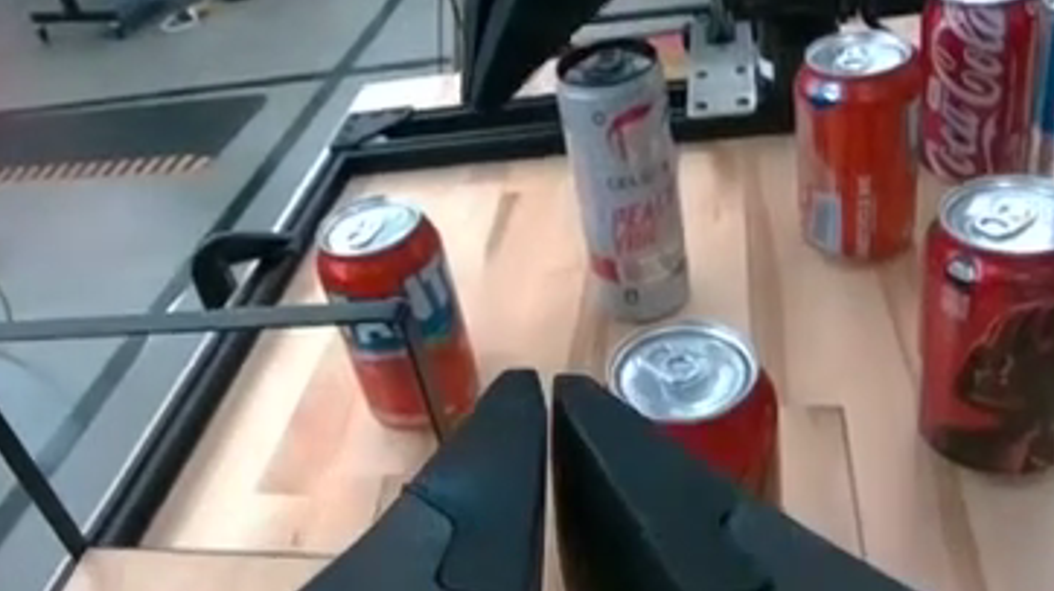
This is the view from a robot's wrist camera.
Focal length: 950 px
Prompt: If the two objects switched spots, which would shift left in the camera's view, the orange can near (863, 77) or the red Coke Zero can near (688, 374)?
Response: the orange can

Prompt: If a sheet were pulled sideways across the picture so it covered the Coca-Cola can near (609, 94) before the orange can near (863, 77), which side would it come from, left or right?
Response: left

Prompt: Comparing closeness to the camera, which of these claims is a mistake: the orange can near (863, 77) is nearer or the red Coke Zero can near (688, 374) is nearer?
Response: the orange can is nearer

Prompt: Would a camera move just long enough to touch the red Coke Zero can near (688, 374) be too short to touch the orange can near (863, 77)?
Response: yes

